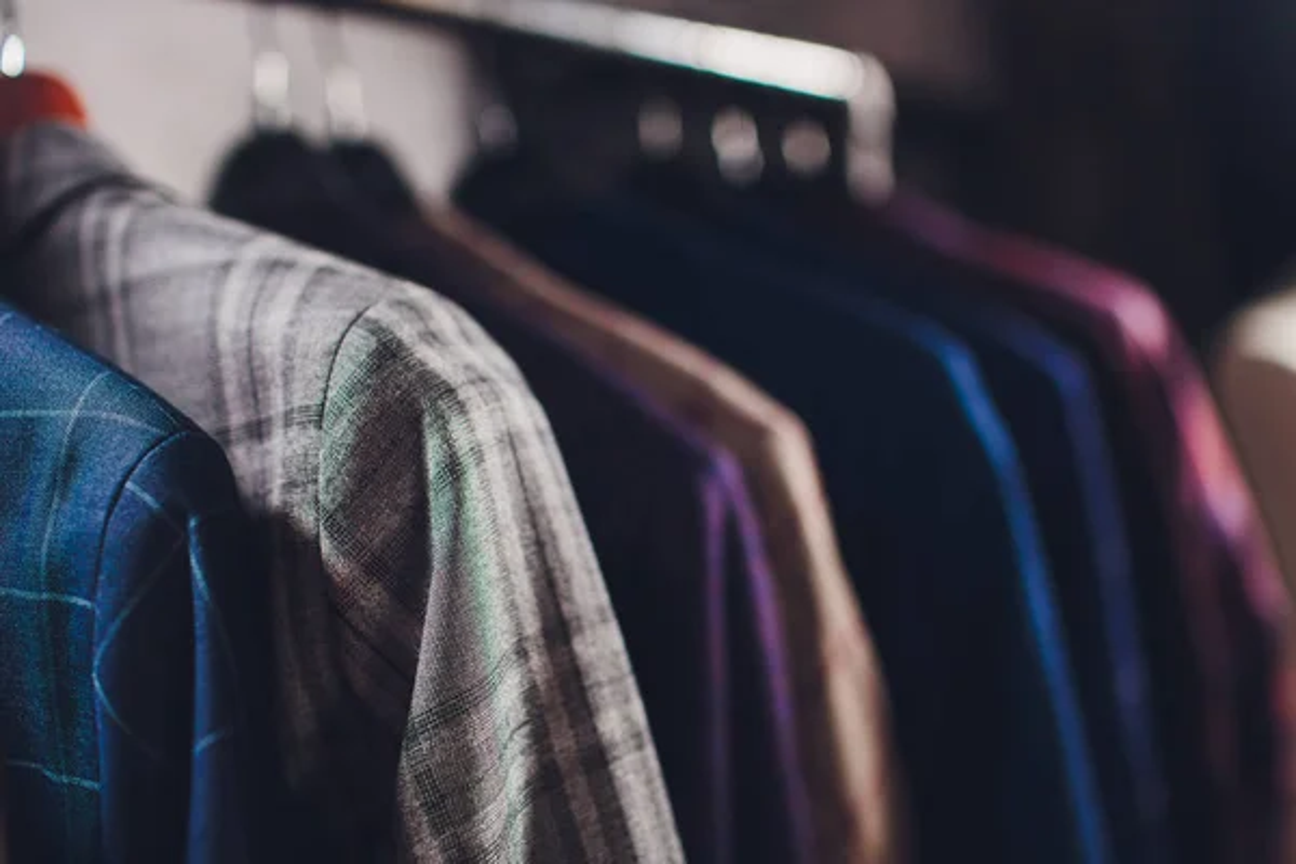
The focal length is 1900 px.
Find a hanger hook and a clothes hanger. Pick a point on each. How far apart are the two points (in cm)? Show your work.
Hanger hook: at (340, 83), depth ≈ 100.8 cm
Clothes hanger: at (357, 130), depth ≈ 96.3 cm
Gap across the image ≈ 3.6 cm
Depth gap = 100.8 - 96.3 = 4.5 cm
Distance = √(gap across the image² + depth gap²) = √(3.6² + 4.5²) = 5.8 cm
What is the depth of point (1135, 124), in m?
1.247
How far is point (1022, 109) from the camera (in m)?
1.312
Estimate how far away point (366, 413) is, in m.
0.644
